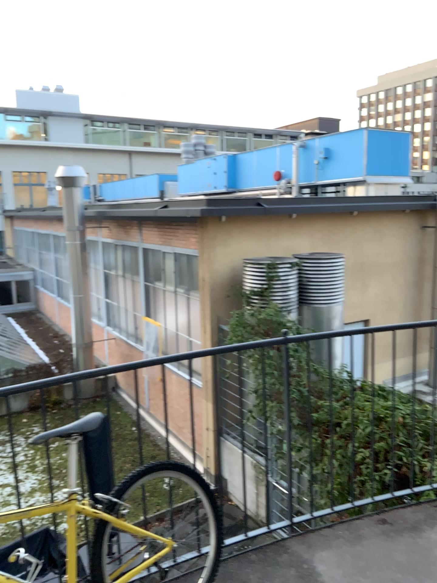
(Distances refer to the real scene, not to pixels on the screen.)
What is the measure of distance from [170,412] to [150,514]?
44 centimetres

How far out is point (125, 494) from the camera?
204cm

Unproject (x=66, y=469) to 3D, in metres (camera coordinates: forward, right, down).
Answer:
(1.85, -0.58, 0.70)

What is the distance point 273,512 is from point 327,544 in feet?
0.97

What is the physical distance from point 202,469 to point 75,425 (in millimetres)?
670

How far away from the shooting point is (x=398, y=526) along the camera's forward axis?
2508mm

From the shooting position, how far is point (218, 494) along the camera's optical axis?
229cm

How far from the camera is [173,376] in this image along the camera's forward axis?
7.04 feet

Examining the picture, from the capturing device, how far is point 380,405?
8.63 feet

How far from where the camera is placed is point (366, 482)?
2.65 metres

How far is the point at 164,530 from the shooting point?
6.82 ft

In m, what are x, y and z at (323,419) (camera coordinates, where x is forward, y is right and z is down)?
(2.52, 0.55, 0.69)

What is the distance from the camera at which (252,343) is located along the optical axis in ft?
7.49

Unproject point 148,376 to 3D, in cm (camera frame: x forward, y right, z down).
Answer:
(212, -30, 39)

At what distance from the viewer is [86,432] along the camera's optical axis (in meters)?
1.92

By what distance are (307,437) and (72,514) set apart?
1.23 m
